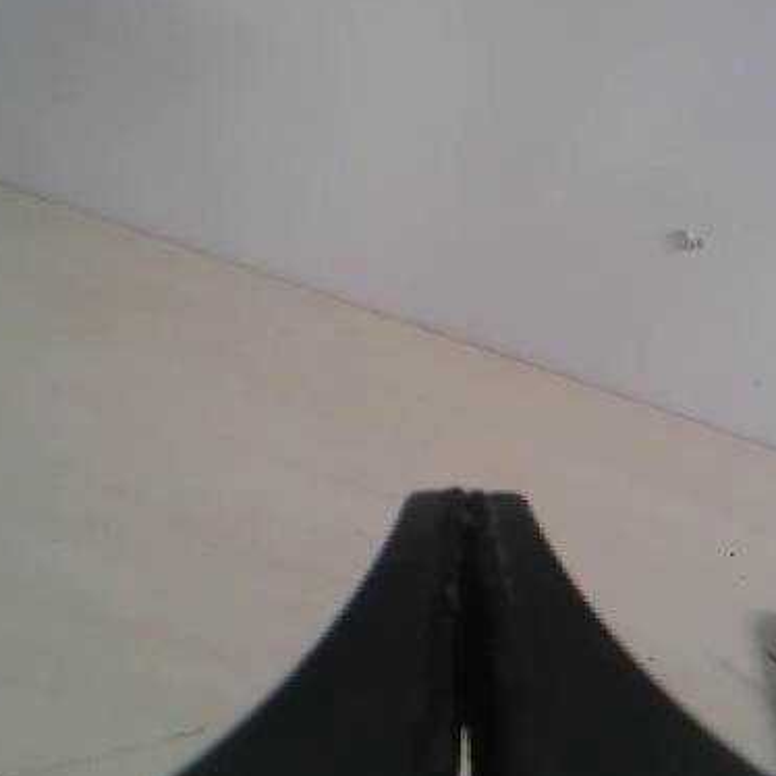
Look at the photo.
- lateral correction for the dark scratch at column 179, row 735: left
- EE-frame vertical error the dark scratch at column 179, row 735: down by 19.3 centimeters
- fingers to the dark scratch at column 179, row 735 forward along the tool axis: 17.6 centimeters
